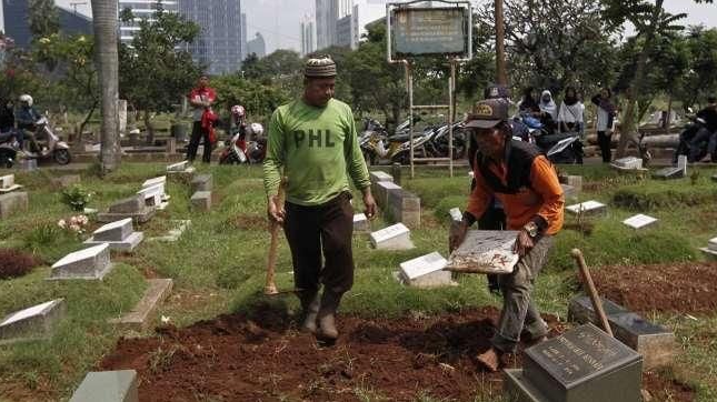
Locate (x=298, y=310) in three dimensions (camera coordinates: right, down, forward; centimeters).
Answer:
(-42, 77, 548)

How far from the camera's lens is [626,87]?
23.2 meters

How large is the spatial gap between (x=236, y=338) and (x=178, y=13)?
25.7 metres

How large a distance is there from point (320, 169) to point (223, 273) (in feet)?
8.58

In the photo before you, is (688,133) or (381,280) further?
(688,133)

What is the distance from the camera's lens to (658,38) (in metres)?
19.2

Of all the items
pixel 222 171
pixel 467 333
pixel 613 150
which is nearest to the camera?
pixel 467 333

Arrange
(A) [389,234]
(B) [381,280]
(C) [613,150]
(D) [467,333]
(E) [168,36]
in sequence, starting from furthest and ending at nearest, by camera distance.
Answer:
(E) [168,36], (C) [613,150], (A) [389,234], (B) [381,280], (D) [467,333]

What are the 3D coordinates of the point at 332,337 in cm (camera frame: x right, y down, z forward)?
(-16, 84, 481)

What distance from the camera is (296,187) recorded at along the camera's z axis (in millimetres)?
4887

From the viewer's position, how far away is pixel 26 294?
226 inches

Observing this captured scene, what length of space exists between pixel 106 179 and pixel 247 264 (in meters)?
6.58

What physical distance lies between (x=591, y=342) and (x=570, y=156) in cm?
1103

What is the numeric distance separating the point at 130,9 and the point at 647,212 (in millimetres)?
22975

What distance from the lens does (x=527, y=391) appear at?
355 cm

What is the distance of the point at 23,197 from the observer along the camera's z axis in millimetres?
10811

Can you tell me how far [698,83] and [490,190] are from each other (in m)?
25.5

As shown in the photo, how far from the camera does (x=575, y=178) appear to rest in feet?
36.8

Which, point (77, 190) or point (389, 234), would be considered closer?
point (389, 234)

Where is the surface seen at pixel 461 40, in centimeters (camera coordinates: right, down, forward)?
(170, -264, 1283)

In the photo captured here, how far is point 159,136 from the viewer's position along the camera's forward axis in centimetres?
2898

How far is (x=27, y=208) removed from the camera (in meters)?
10.8

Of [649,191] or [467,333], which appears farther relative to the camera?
[649,191]
